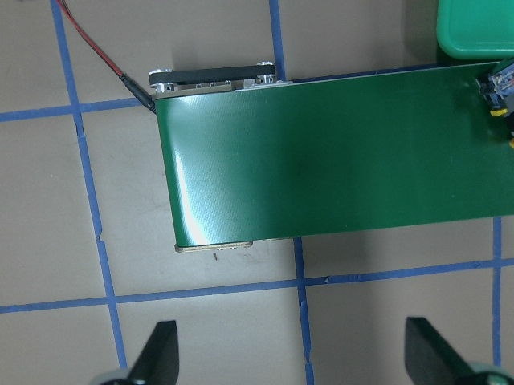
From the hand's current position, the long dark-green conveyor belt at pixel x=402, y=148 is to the right.
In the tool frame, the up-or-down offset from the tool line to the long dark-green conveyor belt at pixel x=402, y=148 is 0.078 m up.
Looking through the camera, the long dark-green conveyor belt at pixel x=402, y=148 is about 0.361 m away.
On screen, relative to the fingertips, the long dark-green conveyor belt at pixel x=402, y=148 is higher.
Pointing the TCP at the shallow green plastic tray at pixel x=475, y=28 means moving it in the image up.
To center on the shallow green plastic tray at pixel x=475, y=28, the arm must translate right.
